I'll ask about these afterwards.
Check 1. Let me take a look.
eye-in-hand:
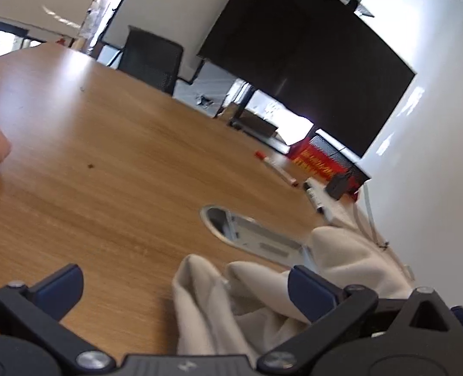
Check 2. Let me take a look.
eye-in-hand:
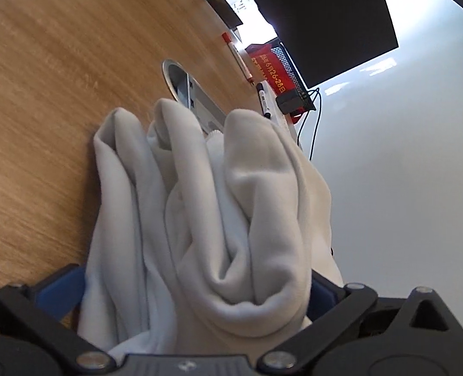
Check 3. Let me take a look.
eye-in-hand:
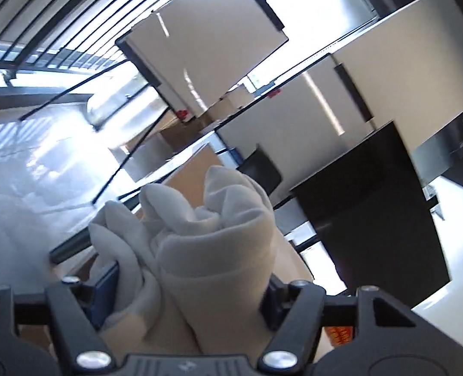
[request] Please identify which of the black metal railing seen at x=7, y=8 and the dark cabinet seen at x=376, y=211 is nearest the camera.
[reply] The black metal railing
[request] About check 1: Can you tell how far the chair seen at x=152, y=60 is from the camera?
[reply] 1.27 metres
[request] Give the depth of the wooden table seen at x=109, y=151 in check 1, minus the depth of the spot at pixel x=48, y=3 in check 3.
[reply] -0.48 metres
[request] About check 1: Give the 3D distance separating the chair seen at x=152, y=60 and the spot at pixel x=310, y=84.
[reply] 0.81 metres
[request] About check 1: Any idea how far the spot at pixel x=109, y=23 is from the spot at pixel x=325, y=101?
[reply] 1.20 metres
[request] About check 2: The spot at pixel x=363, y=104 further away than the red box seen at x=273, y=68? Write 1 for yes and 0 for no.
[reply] 1
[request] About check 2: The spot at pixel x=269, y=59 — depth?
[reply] 1.12 metres
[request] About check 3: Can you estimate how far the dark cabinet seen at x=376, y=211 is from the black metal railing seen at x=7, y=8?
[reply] 1.87 metres
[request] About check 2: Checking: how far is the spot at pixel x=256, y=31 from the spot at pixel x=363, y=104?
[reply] 0.84 metres
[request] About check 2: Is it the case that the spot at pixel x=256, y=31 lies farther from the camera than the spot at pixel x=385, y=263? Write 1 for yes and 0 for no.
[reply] 1
